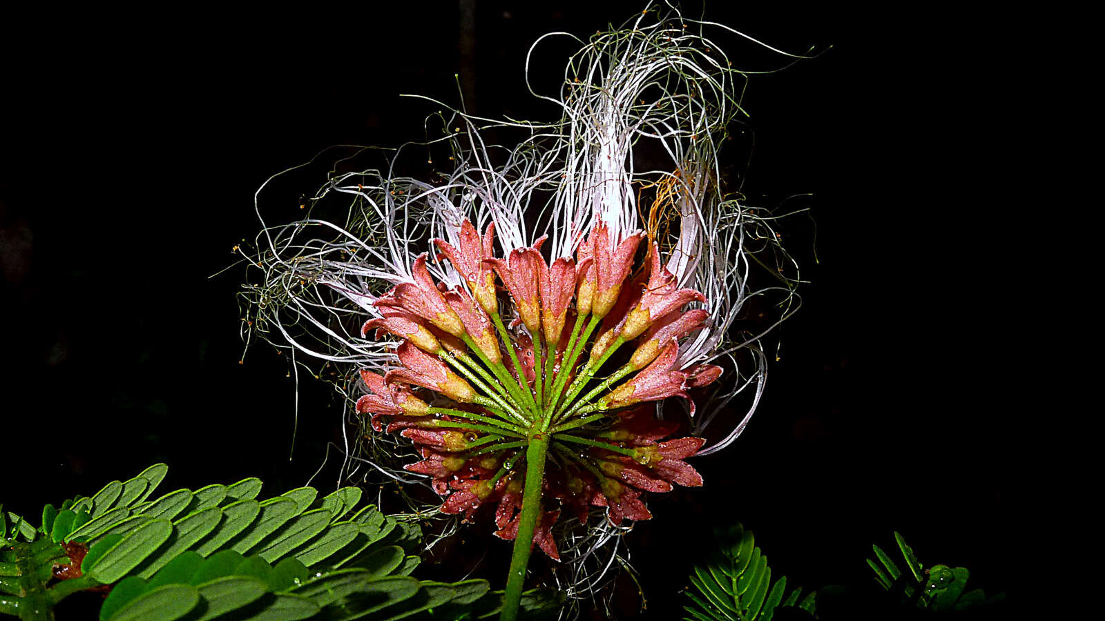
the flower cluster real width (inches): 1.5
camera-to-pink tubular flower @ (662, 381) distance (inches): 4.6
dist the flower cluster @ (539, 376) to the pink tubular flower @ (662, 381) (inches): 0.5
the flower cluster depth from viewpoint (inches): 4.5
